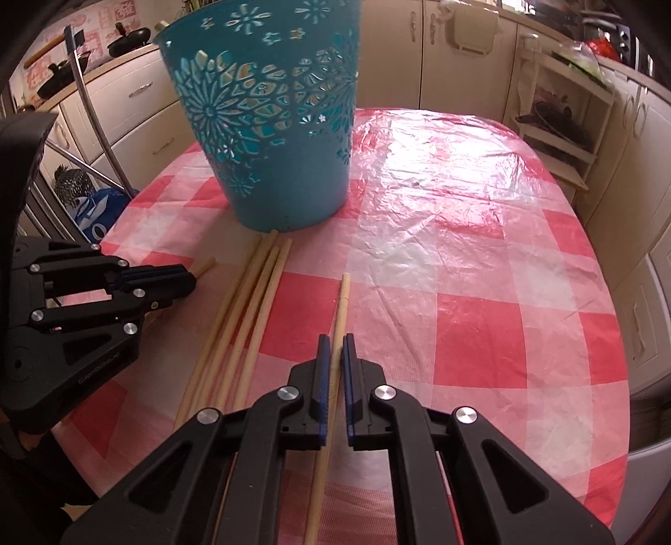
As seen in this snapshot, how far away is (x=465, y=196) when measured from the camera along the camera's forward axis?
0.646 feet

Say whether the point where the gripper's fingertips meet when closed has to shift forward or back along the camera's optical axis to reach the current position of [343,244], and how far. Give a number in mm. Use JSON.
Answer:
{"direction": "forward", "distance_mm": 44}

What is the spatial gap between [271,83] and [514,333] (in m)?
0.19

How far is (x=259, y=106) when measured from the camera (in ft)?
0.34

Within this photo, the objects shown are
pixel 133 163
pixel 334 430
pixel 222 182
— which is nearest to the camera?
pixel 334 430

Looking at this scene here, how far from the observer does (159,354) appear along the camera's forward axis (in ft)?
0.43

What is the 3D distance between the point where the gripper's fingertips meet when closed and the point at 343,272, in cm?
5.2

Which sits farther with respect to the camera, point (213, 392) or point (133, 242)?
point (133, 242)

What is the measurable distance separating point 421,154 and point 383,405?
251mm

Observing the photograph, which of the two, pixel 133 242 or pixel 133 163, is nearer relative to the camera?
pixel 133 242

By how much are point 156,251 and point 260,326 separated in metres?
0.13

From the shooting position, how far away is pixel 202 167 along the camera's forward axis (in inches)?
10.24

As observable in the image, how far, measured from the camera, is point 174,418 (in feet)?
0.35

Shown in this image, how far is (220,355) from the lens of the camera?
13.1 cm

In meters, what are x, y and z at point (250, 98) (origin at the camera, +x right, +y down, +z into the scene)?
(-0.042, -0.089, 0.098)

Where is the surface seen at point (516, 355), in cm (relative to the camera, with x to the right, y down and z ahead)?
(10.2, 4.2, 11.6)

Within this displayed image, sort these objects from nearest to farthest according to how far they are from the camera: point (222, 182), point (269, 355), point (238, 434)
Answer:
1. point (238, 434)
2. point (269, 355)
3. point (222, 182)

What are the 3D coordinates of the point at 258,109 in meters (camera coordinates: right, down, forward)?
(-0.039, -0.086, 0.104)

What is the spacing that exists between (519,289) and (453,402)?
8.9 cm

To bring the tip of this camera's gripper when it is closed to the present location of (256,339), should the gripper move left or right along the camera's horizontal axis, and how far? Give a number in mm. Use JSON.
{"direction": "left", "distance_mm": 45}

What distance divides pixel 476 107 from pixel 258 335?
1169 millimetres

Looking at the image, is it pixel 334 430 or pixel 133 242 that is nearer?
pixel 334 430

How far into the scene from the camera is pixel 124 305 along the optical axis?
0.10 m

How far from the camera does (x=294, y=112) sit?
11.2 centimetres

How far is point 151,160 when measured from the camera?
2.906 feet

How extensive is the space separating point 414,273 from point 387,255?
22 mm

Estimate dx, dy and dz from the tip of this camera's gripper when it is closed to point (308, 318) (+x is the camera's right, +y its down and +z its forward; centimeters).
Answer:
(-1.7, -1.5, 1.3)
